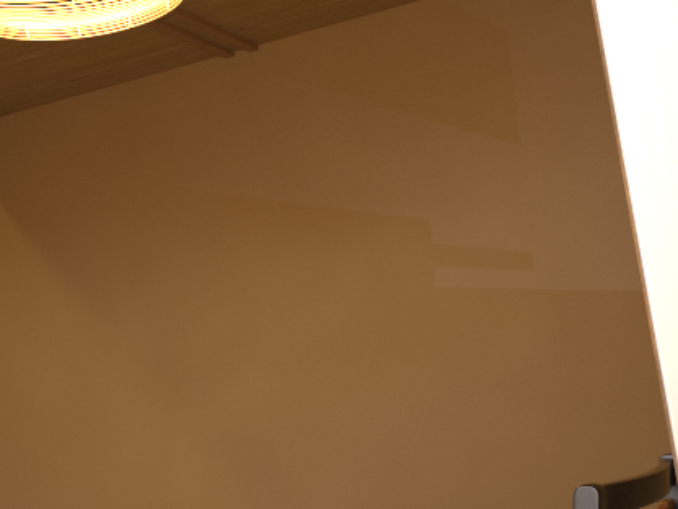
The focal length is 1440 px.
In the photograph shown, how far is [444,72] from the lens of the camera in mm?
6507

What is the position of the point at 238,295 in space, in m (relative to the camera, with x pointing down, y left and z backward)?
(0.19, 0.48, -6.80)

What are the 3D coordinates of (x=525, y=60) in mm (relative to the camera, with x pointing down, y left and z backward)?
(-839, -813, -6382)

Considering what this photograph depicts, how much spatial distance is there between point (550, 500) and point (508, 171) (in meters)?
1.44

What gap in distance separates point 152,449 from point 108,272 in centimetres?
90

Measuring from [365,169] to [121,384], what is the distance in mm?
1609

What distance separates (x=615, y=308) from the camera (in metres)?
6.18

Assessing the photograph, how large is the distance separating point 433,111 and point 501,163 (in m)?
0.40

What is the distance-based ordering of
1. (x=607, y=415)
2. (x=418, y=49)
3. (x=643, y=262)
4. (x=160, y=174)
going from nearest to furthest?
1. (x=643, y=262)
2. (x=607, y=415)
3. (x=418, y=49)
4. (x=160, y=174)

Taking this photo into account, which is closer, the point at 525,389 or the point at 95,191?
the point at 525,389

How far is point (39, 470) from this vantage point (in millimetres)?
7139

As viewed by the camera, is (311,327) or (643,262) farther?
(311,327)

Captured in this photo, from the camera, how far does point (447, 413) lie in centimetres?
641

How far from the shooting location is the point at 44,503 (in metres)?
7.12

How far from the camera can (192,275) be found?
22.6ft

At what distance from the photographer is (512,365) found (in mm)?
6323

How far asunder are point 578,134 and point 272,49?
151 centimetres

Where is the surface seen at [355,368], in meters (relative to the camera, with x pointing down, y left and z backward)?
(0.52, -0.07, -6.58)

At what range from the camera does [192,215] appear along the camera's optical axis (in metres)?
6.91

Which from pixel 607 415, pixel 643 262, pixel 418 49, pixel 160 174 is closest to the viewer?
pixel 643 262

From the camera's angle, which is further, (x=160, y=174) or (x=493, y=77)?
(x=160, y=174)

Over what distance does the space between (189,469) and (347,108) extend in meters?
1.86

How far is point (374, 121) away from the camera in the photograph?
661cm
